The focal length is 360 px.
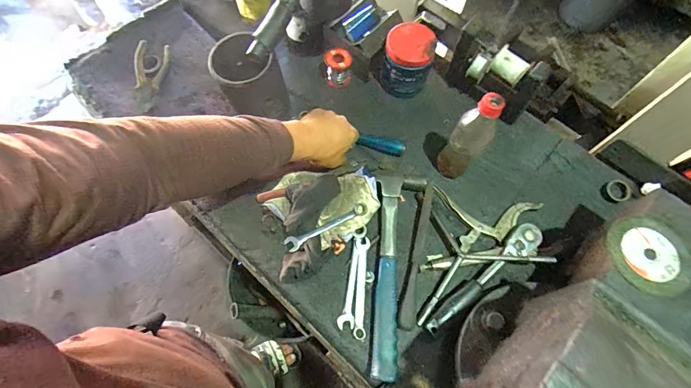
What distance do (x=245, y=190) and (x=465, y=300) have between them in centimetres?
39.9

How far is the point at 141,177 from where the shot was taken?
35.1cm

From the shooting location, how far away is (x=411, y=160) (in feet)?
2.19

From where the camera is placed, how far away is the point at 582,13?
5.792 feet

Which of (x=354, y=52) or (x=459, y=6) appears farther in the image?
(x=459, y=6)

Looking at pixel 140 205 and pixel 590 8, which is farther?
pixel 590 8

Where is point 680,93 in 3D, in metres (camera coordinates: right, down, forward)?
(0.560, -0.168, 0.604)

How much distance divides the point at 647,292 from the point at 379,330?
0.34 metres

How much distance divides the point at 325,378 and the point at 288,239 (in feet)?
2.47

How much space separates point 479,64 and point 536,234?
0.31 m

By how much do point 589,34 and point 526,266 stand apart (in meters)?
1.81

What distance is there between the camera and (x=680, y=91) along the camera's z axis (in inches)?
23.68

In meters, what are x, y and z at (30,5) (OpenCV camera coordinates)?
(-1.804, -1.079, 2.067)

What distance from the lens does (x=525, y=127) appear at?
690 millimetres

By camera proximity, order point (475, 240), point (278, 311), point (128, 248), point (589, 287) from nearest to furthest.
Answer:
point (589, 287) < point (475, 240) < point (278, 311) < point (128, 248)

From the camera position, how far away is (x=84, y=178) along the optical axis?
0.941ft

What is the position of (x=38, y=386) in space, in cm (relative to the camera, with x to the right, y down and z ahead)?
(-16.9, 10.6, 19.9)

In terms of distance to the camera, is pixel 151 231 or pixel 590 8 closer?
pixel 151 231

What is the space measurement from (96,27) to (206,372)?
246.3cm

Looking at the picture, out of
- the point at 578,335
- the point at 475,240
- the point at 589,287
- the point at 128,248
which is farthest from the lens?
the point at 128,248

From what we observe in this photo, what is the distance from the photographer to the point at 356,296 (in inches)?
21.95

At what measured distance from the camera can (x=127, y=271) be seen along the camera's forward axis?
4.016 feet

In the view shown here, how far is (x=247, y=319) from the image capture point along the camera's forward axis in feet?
2.97
